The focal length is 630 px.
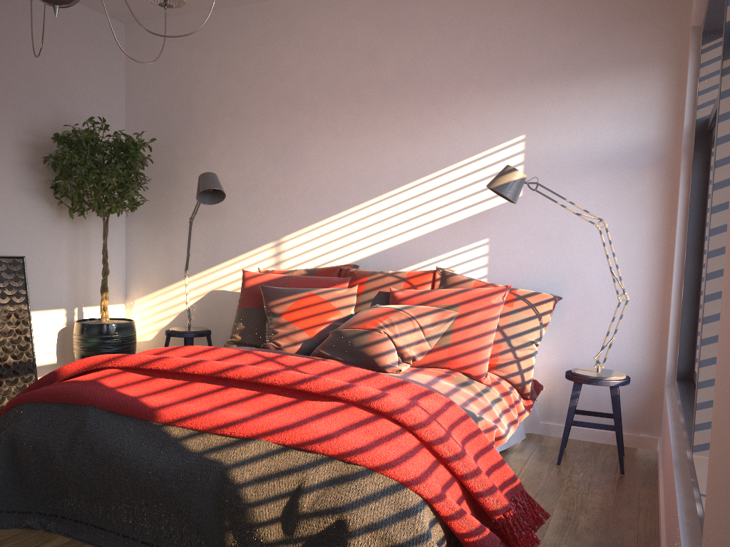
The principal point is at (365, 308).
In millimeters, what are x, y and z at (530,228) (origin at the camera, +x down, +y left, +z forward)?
(-494, -1028, 3932)

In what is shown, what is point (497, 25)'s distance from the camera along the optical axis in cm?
393

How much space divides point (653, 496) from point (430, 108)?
8.72 feet

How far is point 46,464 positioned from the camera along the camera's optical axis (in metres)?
2.44

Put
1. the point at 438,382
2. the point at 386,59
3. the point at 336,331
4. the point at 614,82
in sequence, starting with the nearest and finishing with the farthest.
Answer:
the point at 438,382 → the point at 336,331 → the point at 614,82 → the point at 386,59

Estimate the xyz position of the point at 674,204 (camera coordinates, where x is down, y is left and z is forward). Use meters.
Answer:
(-0.59, -1.76, 3.59)

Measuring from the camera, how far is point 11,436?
98.9 inches

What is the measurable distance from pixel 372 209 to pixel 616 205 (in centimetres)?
157

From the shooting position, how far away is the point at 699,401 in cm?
206

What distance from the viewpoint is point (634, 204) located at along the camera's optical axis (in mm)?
3675

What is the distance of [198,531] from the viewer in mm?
2173

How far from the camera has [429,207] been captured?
4.19 metres

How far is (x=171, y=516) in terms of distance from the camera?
2.21 metres

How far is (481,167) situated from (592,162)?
0.67 metres

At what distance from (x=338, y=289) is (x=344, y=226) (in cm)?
69

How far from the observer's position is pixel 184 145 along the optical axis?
499 cm

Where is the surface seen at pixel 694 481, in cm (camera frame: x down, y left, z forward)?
(52, -100, 191)

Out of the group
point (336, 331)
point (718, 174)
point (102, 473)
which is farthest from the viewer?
point (336, 331)

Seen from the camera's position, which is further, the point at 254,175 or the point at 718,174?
the point at 254,175

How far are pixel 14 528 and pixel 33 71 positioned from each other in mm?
3357

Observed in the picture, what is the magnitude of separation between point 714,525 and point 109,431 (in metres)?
2.07

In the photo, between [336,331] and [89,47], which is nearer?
[336,331]

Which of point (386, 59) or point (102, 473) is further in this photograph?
point (386, 59)
